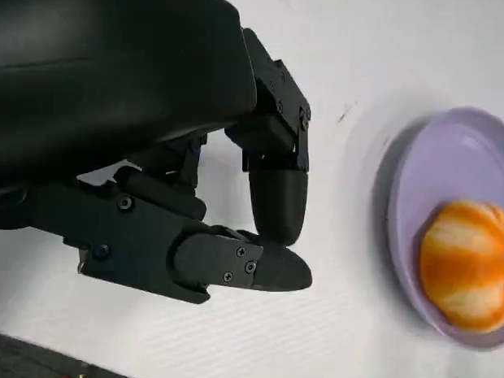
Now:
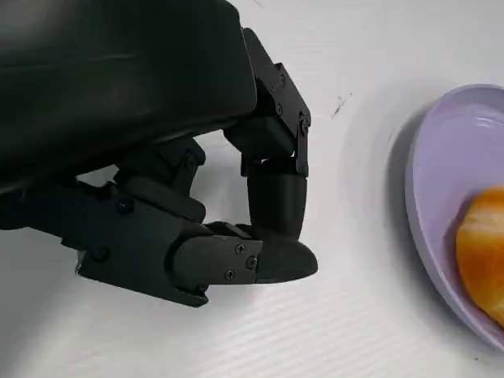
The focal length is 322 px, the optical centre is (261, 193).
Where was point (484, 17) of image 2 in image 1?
[489, 36]
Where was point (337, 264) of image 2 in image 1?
[322, 259]
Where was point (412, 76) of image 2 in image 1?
[414, 90]
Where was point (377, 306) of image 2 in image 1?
[349, 296]
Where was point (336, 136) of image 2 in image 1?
[337, 142]
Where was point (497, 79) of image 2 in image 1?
[487, 100]
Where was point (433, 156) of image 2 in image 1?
[418, 170]
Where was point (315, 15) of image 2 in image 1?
[336, 17]
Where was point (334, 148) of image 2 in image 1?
[334, 154]
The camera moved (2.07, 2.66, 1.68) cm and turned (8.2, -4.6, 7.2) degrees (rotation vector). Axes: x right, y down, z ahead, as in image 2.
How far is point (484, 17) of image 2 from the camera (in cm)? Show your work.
Match in image 1: (489, 36)
Lens distortion: small
Without the rotation = (489, 36) rotated by (-8.2, 4.6, -7.2) degrees = (494, 54)
Disparity in y = 54 - 17 = 37 px
Pixels from centre = 54 - 193 = -139 px
Depth = (focal length * move down - pixels from centre * move ahead) / disparity = (322 * 2.66 - (-139) * 1.68) / 37 = (856.52 - (-233.52)) / 37 = 1090.04 / 37 = 29.5 cm
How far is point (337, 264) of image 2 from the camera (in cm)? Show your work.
Match in image 1: (322, 259)
Lens distortion: small
Without the rotation = (322, 259) rotated by (-8.2, 4.6, -7.2) degrees = (364, 300)
Disparity in y = 300 - 264 = 36 px
Pixels from centre = 300 - 193 = 107 px
Depth = (focal length * move down - pixels from centre * move ahead) / disparity = (322 * 2.66 - 107 * 1.68) / 36 = (856.52 - 179.76) / 36 = 676.76 / 36 = 18.8 cm
